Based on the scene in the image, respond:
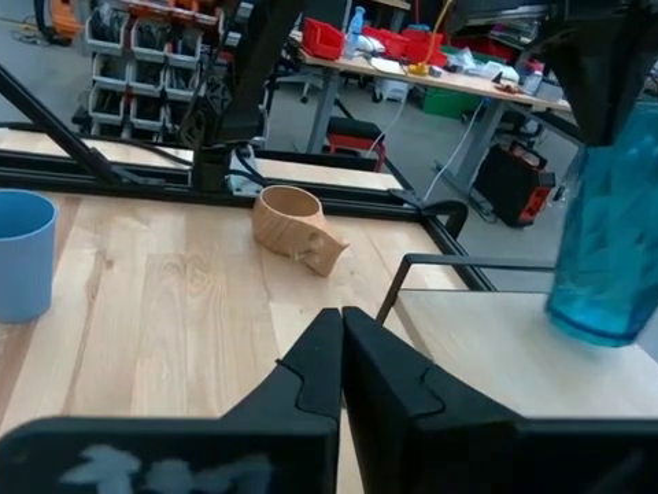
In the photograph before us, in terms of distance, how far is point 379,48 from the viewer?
2.42m

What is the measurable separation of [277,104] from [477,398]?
155.07 inches

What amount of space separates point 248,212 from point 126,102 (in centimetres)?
173.9

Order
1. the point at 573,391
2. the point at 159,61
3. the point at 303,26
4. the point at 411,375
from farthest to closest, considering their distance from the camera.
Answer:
the point at 303,26
the point at 159,61
the point at 573,391
the point at 411,375

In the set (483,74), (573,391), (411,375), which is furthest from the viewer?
(483,74)

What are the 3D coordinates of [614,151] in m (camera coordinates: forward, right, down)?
(0.292, 0.180, -0.060)

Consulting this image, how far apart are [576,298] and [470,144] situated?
3.13 metres

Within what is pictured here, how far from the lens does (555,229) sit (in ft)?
10.43

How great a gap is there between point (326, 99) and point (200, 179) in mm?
2081

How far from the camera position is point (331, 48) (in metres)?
2.15

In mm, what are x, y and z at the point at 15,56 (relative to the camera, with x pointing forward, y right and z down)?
(3206, -2413, -1464)

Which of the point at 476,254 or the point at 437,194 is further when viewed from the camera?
the point at 437,194

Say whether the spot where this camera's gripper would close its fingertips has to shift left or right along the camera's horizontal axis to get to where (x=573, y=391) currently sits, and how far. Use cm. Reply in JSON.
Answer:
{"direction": "right", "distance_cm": 15.9}

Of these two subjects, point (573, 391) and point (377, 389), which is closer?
point (377, 389)

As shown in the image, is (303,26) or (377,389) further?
(303,26)

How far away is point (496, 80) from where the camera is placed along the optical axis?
2797 mm

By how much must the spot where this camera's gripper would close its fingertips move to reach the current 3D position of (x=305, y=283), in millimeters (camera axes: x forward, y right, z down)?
(454, -34, 27)

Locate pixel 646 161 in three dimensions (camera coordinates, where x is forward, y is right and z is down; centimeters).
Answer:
(27.9, 19.0, -5.1)

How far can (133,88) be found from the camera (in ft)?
6.51

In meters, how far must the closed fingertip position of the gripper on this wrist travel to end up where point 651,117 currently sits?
0.27

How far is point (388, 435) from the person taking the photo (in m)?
0.07

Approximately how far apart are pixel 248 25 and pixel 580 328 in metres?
0.45

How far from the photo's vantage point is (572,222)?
327mm

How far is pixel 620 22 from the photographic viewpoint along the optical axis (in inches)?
10.47

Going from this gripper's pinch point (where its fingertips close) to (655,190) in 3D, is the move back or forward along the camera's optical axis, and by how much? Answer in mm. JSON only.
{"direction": "forward", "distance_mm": 170}

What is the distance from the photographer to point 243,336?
0.46 metres

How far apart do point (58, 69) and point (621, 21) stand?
3.89m
